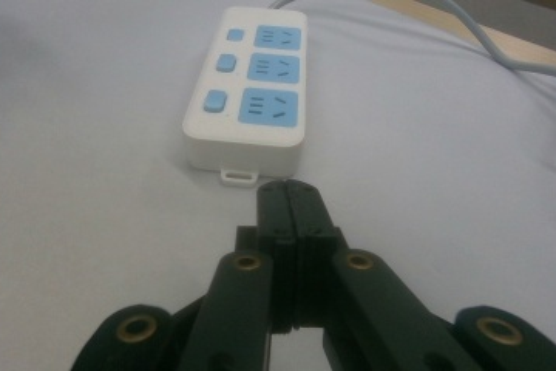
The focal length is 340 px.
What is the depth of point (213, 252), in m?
0.18
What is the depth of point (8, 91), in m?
0.25
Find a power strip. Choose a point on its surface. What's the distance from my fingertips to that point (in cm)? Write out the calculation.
Where the fingertips would meet: pixel (280, 204), depth ≈ 11.2 cm
Power strip: pixel (252, 85), depth ≈ 21.7 cm
Forward = object depth - fingertip depth = 21.7 - 11.2 = 10.5 cm
Right of the fingertips ≈ -1.0 cm
Down from the fingertips ≈ -7.1 cm
Distance = √(forward² + right² + down²) = √(10.5² + (-1.0)² + (-7.1)²) = 12.7 cm
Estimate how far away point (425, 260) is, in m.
0.18
